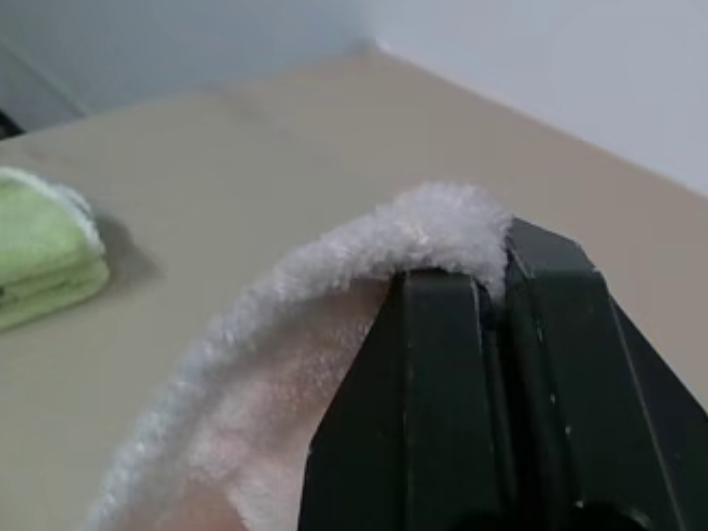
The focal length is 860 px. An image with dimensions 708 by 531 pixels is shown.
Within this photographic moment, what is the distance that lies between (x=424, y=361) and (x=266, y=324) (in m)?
0.023

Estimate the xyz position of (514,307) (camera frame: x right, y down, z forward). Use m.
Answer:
(0.014, 0.004, 0.076)

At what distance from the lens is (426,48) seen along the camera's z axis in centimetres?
84.8

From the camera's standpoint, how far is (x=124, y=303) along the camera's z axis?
0.551 m

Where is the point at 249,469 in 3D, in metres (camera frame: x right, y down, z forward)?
(-0.011, 0.022, 0.096)

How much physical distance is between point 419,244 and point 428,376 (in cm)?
1.7

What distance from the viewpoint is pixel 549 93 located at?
29.21 inches

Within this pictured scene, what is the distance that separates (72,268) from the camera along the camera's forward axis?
53.6 cm

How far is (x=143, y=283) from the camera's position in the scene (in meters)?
0.569

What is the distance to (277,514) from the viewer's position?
0.318ft

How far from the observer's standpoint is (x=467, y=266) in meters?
0.081

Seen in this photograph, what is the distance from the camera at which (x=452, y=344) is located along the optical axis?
71mm

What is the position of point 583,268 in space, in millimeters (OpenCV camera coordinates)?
(21, 0, 79)

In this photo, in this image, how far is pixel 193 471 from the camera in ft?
0.317
